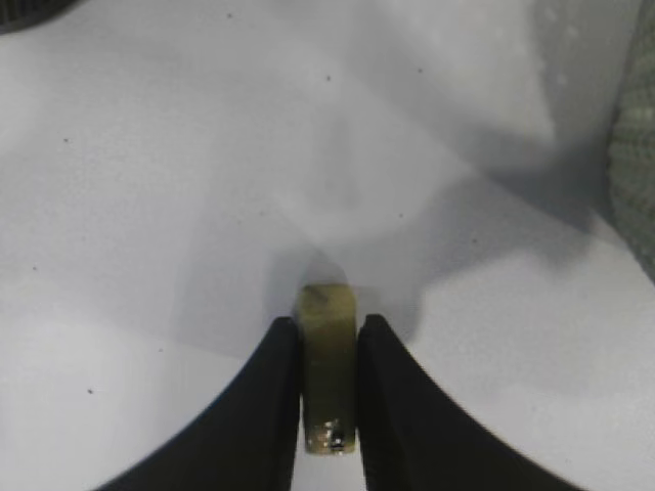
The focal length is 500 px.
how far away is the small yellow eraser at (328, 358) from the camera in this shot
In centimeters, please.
10.7 centimeters

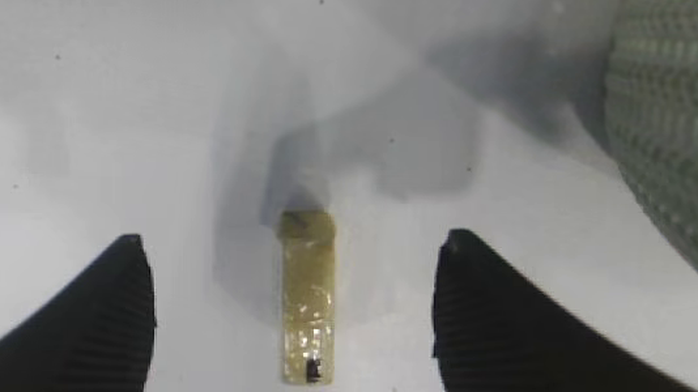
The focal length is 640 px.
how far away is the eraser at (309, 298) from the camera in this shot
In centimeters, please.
13.5 centimeters

